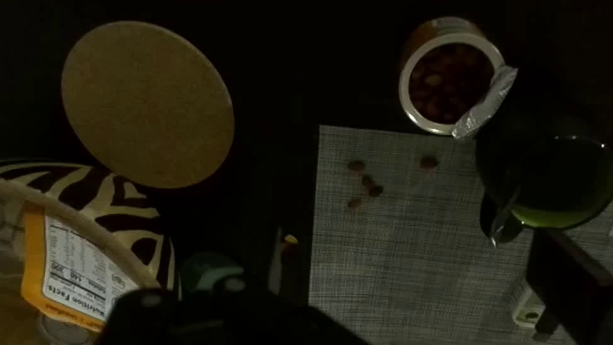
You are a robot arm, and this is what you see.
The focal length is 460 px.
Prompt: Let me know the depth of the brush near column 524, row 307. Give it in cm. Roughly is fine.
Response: About 53 cm.

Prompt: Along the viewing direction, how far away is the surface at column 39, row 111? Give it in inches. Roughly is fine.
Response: About 21 in.

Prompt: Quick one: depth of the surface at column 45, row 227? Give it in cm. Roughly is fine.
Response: About 38 cm.

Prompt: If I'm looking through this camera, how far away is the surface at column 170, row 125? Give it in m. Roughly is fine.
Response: About 0.50 m.

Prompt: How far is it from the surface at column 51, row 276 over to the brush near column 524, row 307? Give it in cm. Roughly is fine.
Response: About 48 cm.

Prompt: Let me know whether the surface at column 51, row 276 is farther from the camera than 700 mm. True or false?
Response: False.

